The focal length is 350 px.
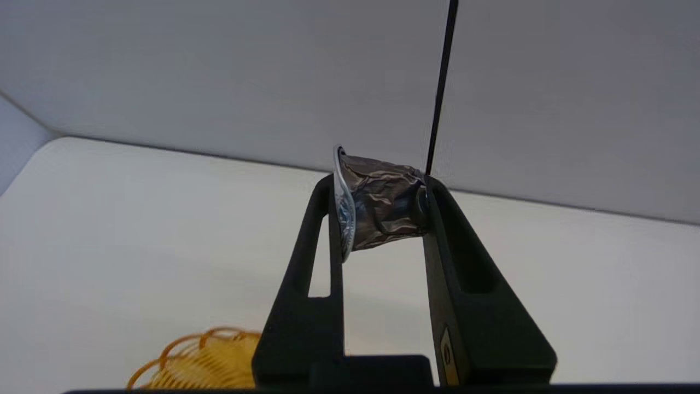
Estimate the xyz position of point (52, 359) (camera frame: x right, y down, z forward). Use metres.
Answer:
(-0.233, 0.121, 0.269)

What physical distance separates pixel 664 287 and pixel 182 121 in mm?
415

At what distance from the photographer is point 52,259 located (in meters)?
0.312

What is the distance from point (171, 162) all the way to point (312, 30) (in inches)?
8.67

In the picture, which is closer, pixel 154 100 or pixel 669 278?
pixel 669 278

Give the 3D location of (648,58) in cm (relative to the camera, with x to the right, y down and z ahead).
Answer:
(15.3, -7.5, 18.3)

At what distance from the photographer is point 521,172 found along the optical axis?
27.8 centimetres

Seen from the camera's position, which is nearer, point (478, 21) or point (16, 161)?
point (478, 21)

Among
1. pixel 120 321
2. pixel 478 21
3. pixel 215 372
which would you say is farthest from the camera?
pixel 120 321

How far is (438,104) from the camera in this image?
0.795ft

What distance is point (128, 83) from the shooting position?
293 millimetres

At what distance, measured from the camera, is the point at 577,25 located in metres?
0.178

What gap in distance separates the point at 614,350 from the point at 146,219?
390 mm

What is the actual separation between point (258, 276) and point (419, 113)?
179 mm

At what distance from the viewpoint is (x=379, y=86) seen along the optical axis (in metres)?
0.241

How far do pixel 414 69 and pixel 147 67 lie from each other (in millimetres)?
207

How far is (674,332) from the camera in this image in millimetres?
243

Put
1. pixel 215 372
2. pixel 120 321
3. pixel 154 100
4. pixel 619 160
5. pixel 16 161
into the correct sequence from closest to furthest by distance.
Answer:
pixel 215 372 → pixel 619 160 → pixel 120 321 → pixel 154 100 → pixel 16 161

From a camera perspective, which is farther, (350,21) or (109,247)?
(109,247)

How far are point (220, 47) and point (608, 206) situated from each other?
1.057 ft

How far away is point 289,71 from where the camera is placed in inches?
9.70

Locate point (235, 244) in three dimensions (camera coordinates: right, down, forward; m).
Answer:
(-0.103, 0.037, 0.303)

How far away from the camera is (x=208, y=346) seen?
0.222 meters
